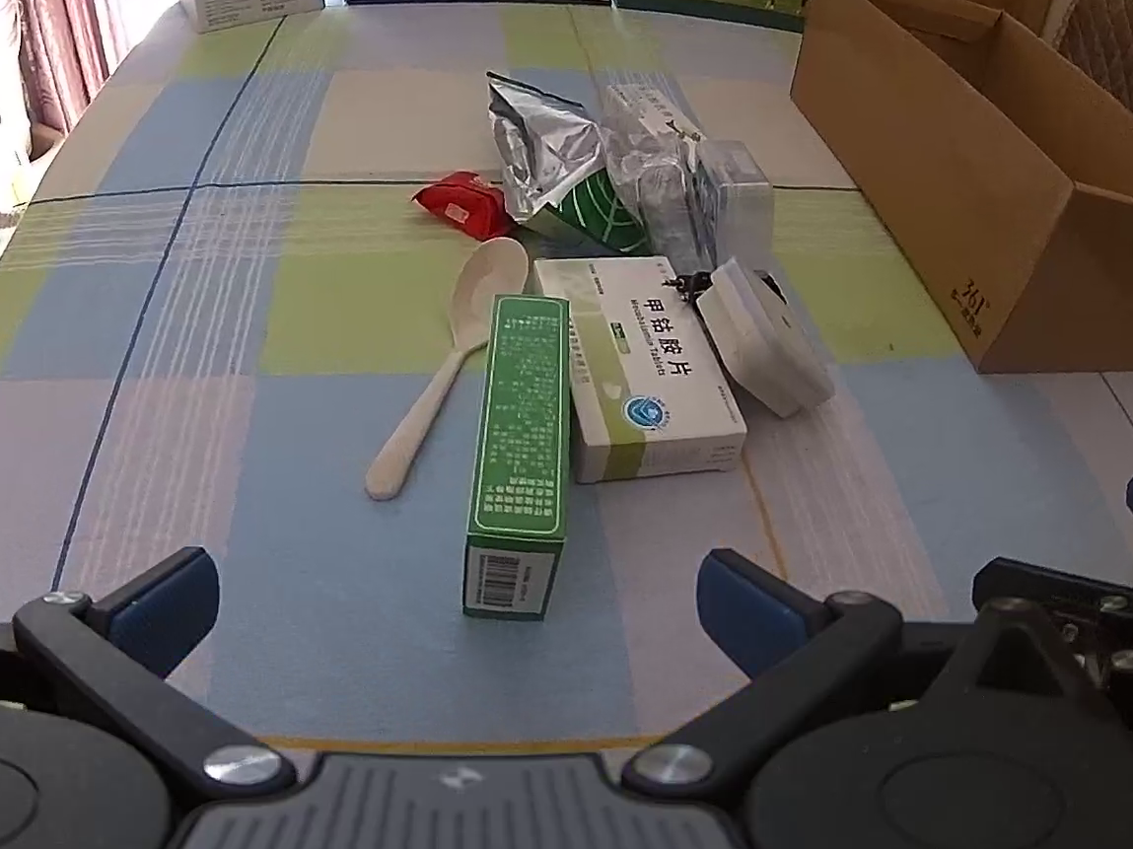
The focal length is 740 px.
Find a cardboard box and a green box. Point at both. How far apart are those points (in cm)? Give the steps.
Cardboard box: pixel (1051, 227), depth ≈ 27.3 cm
Green box: pixel (525, 422), depth ≈ 24.6 cm
Offset in the image plane ≈ 28.8 cm
Depth offset = 27.3 - 24.6 = 2.7 cm
Distance = √(offset in the image plane² + depth offset²) = √(28.8² + 2.7²) = 28.9 cm
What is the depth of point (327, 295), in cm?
38.1
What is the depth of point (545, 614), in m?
0.252
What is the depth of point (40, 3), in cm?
130.3
